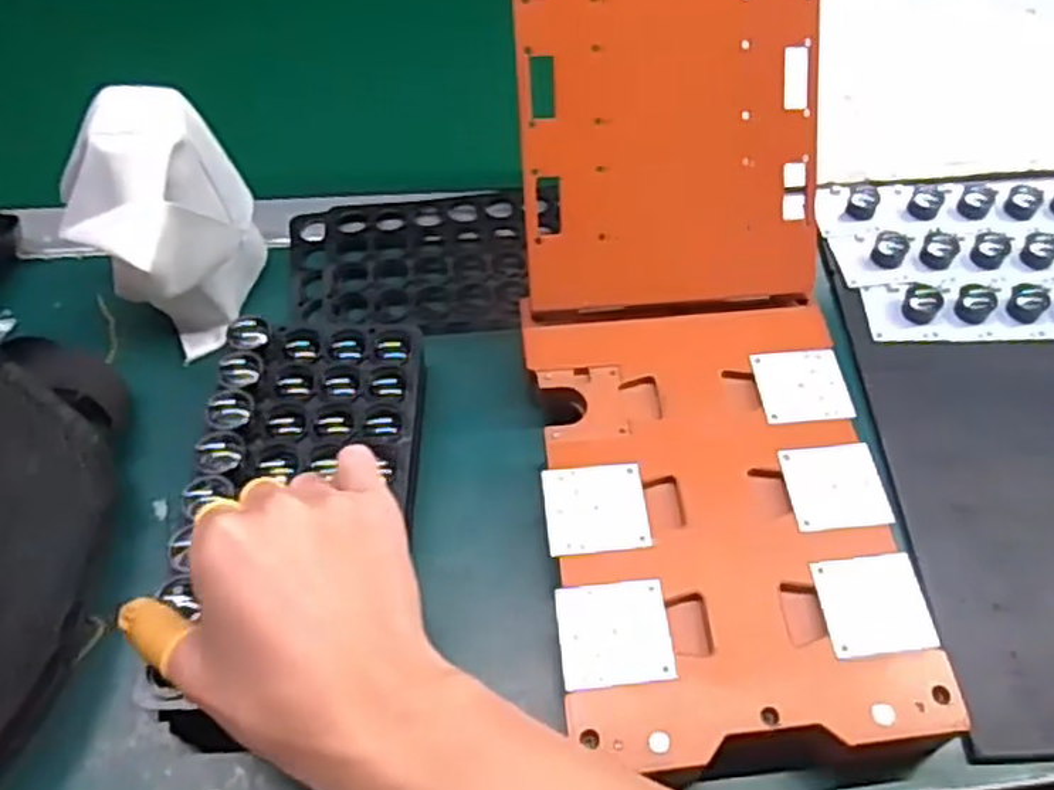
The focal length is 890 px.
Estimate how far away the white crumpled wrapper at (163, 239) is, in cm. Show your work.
Edge pixels: (81, 124), (248, 296)
True size: about 12.9 cm
Size in pixels = sqrt((248 - 81)^2 + (296 - 124)^2) = 240 px
Depth = focal length * true size / size in pixels = 890 * 12.9 / 240 = 47.8 cm
